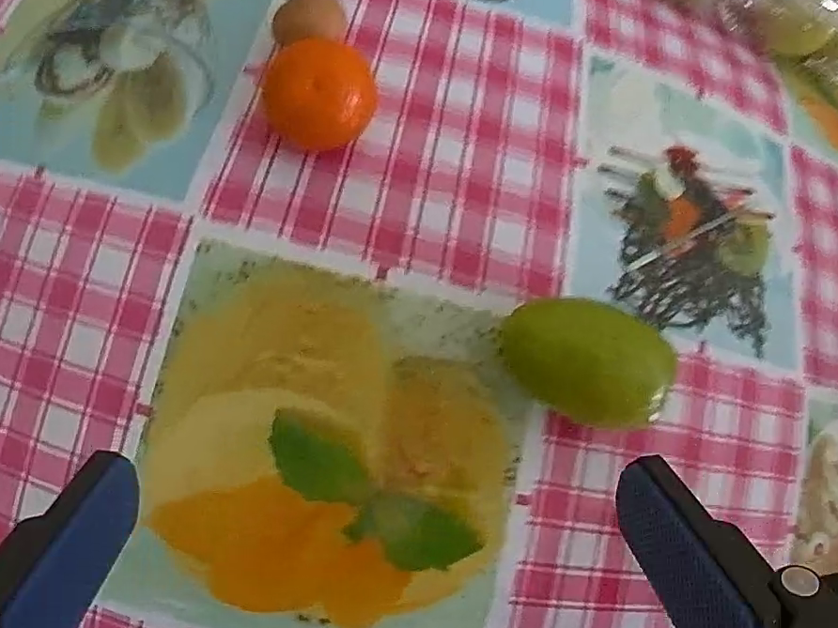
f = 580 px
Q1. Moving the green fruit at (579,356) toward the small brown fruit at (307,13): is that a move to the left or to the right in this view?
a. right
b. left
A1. b.

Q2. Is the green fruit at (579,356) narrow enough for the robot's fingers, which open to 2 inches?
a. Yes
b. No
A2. a.

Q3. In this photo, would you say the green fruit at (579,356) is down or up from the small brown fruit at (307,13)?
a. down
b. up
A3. a.

